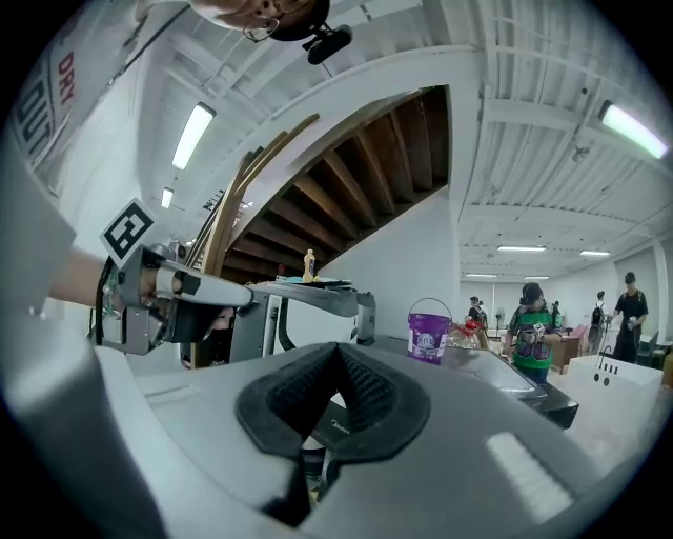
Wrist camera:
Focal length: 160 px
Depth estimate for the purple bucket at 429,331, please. about 49.6 centimetres
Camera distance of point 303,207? about 141.0 centimetres
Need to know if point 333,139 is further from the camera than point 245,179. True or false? false
